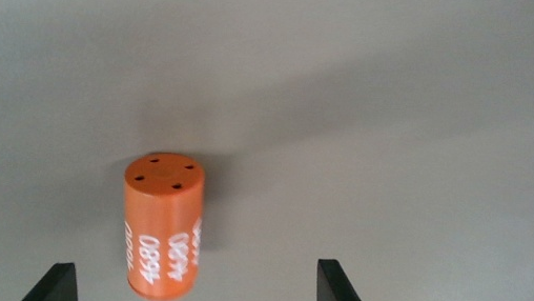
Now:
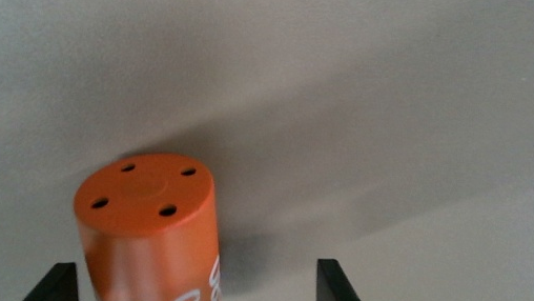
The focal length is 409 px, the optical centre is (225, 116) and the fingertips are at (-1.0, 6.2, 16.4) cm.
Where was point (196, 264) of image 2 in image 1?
[187, 219]
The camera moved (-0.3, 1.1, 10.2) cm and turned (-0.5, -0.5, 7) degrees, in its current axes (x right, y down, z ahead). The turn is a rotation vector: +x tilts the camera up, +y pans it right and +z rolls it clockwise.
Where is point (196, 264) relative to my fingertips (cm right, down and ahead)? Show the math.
Same point in image 1: (187, 219)
Lens distortion: small
With the camera's turn undone = (187, 219) rotated by (0.5, 0.5, -7) degrees = (203, 219)
Disparity in y = 219 - 264 = -45 px
Pixels from centre = 219 - 116 = 103 px
Depth = (focal length * move down - pixels from centre * move ahead) / disparity = (409 * 1.1 - 103 * 10.2) / (-45) = (449.9 - 1050.6) / (-45) = -600.7 / (-45) = 13.3 cm
Right of the camera = (x - centre x) * depth / focal length = (196 - 225) * 13.3 / 409 = -0.9 cm
Down from the camera = (y - centre y) * depth / focal length = (264 - 116) * 13.3 / 409 = 4.8 cm
Offset = (right, down, depth) - fingertips = (-0.9, 4.8, 13.3) - (-1.0, 6.2, 16.4) = (0.1, -1.4, -3.1) cm
Between the fingers? maybe
